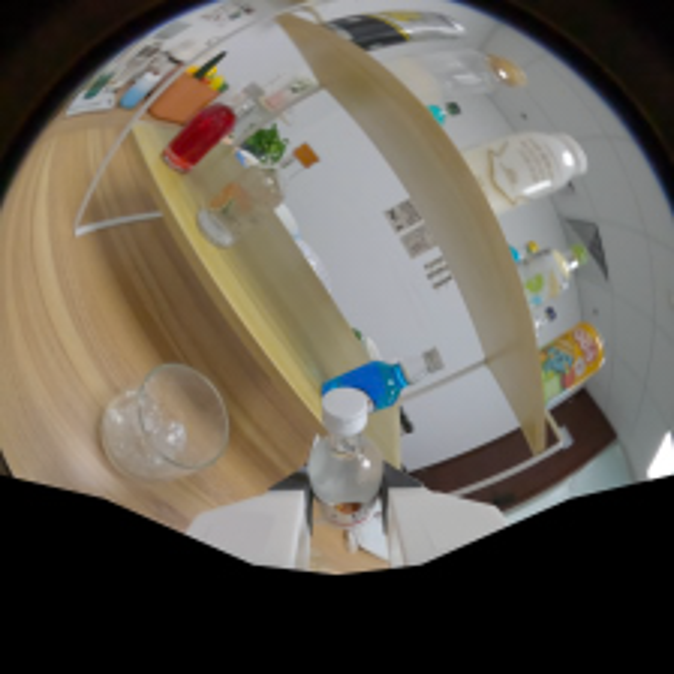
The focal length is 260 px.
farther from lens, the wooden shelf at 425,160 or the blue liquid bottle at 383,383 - The blue liquid bottle
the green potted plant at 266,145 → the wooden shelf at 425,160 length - 129.3 centimetres
